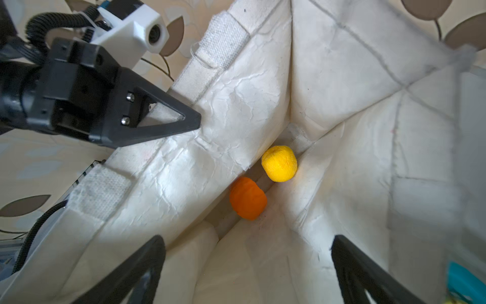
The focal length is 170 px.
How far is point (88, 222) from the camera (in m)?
0.148
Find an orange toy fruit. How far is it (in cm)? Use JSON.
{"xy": [247, 195], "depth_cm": 29.8}
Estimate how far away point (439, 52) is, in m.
0.095
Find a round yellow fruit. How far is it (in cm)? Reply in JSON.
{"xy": [279, 160], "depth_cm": 30.6}
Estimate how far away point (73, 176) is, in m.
0.496
